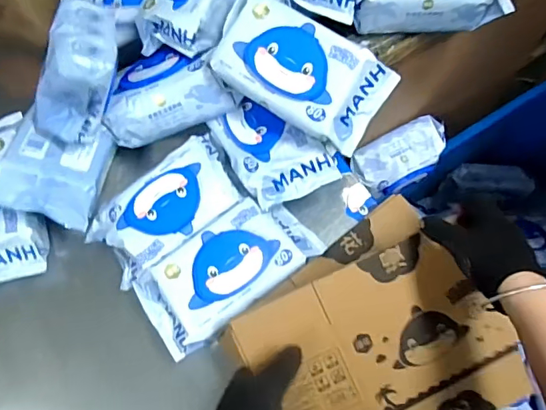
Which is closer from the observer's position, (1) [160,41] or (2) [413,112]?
(1) [160,41]

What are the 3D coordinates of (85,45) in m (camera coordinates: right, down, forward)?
(-0.216, -0.184, 0.557)

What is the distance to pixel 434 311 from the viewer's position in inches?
21.61

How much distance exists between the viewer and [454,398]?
0.549 meters

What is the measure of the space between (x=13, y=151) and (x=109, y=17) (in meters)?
0.213

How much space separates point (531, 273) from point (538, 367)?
0.078m

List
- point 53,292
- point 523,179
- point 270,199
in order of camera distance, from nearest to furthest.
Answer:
point 270,199
point 53,292
point 523,179

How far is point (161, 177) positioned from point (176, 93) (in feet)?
0.348

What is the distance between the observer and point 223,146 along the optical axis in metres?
0.634

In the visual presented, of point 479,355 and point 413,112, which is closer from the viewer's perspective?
point 479,355

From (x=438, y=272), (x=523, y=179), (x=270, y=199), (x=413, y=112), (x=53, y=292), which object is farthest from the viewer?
(x=523, y=179)

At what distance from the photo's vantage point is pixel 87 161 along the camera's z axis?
596 millimetres

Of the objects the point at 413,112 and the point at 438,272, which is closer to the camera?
the point at 438,272

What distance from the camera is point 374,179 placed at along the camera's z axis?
88.6 centimetres

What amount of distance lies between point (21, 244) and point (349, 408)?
43.7cm

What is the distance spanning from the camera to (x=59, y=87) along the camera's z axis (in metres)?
0.531

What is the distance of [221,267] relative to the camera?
566 mm

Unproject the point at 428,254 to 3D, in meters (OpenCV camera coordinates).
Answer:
(0.169, 0.053, 0.541)

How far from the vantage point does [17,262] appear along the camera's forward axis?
0.614m

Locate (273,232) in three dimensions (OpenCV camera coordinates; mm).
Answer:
(0, 33, 592)

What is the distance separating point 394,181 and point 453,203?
0.489 m

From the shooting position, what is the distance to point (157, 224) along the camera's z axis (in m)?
0.590

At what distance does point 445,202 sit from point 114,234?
38.20 inches
